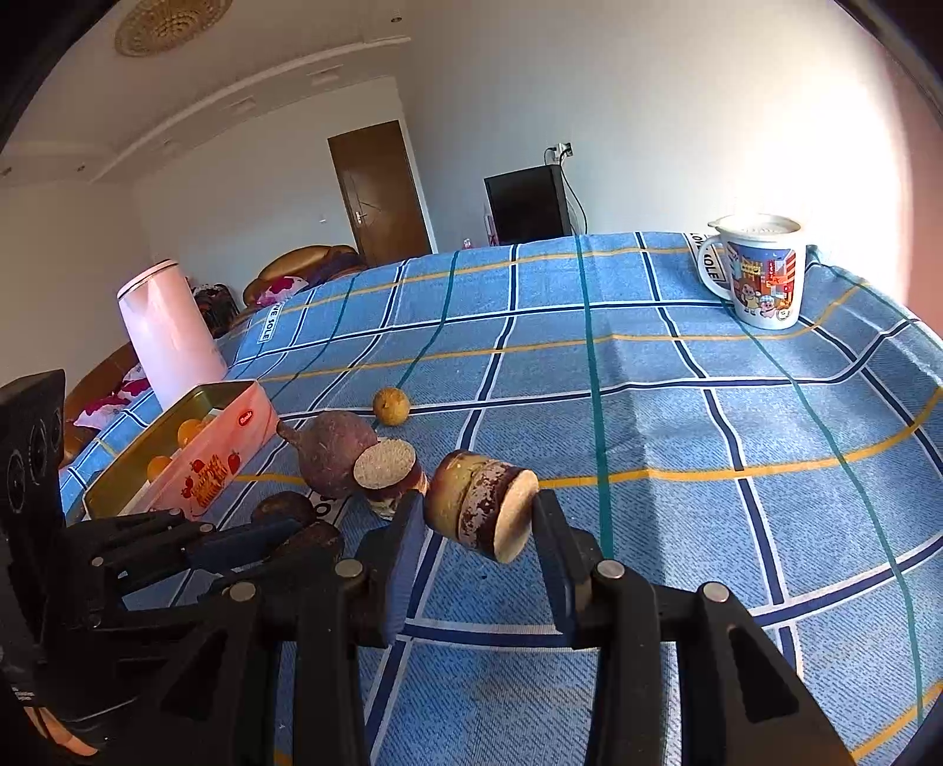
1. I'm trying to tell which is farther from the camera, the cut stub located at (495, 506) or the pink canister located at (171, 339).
the pink canister
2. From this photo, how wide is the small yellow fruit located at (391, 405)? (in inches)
1.0 inches
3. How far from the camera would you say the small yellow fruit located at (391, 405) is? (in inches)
9.5 inches
